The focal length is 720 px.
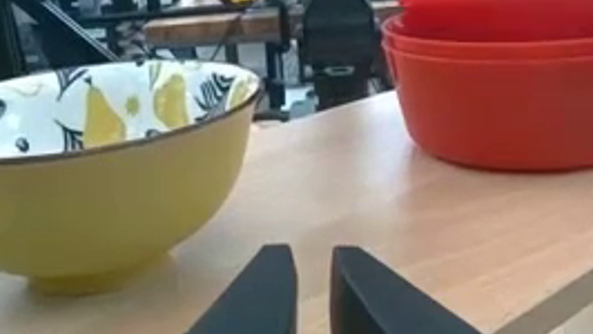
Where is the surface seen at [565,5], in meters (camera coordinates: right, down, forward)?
(0.097, -0.059, 0.271)

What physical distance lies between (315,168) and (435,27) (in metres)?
0.08

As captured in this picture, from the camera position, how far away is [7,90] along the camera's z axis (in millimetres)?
256

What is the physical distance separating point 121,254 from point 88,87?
95 millimetres

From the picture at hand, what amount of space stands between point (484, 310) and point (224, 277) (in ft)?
0.25

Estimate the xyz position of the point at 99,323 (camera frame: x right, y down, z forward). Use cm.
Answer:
(-5.6, 4.4, 20.1)

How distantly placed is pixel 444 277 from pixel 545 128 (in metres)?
0.09

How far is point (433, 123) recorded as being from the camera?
30.1 centimetres

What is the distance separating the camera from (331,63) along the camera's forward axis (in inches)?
29.63

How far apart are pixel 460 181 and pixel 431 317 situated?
208 millimetres

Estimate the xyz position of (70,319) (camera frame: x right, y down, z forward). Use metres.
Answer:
(-0.065, 0.044, 0.205)

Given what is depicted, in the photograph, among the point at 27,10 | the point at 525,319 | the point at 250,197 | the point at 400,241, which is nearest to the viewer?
the point at 525,319

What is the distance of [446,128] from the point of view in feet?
0.97

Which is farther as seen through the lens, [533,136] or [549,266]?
[533,136]

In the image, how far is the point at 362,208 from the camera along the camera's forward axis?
26.8 centimetres

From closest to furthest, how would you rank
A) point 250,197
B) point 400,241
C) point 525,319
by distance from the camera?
point 525,319 → point 400,241 → point 250,197

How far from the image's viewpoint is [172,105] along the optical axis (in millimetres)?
261

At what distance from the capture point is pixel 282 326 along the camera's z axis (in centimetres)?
7.9

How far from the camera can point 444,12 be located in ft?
0.95

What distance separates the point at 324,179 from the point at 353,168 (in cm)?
1.8

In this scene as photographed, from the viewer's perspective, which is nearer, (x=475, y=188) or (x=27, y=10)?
(x=475, y=188)

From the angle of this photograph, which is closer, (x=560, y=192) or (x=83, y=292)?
(x=83, y=292)

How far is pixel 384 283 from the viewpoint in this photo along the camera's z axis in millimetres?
93
